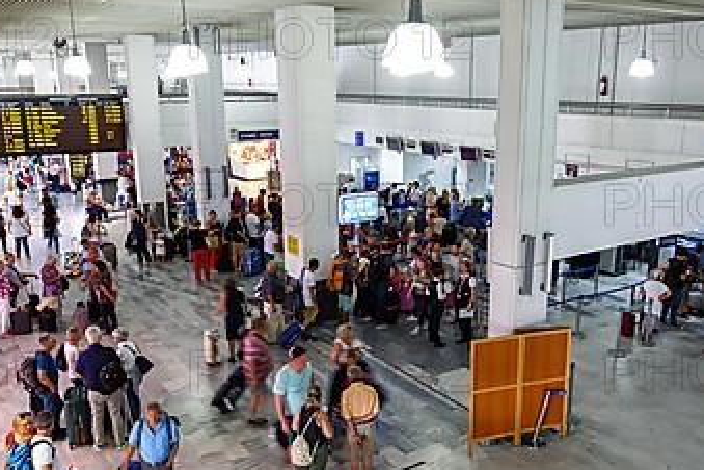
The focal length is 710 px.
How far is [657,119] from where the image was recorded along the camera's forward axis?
12658mm

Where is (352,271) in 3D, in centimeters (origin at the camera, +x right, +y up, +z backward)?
(1, -59, -1142)

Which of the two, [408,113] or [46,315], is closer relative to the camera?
[46,315]

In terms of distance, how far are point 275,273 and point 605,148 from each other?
22.5ft

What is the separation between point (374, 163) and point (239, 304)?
45.3 feet

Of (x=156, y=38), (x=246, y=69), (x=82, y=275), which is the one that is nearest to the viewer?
(x=82, y=275)

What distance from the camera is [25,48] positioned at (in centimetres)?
2182

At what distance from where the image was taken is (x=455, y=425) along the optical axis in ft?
26.0

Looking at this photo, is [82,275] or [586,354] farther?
[82,275]

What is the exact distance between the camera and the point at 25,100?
1280 cm

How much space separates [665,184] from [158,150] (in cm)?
1170

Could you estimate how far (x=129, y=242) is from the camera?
15.0 m

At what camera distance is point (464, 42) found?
20715 mm

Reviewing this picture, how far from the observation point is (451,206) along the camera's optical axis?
55.4ft

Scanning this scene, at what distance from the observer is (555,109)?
814cm

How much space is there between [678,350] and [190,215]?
40.7ft

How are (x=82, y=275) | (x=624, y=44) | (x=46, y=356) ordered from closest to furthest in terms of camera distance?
(x=46, y=356)
(x=82, y=275)
(x=624, y=44)

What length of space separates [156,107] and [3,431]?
33.3ft

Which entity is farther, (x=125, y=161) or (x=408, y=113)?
(x=125, y=161)

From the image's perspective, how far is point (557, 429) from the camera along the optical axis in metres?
7.73

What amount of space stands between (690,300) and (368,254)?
18.1 ft

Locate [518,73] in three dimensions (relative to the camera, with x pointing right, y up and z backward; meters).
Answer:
(1.85, 1.78, -7.89)

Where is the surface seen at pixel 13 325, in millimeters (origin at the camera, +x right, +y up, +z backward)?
(-5114, -1383, -11075)
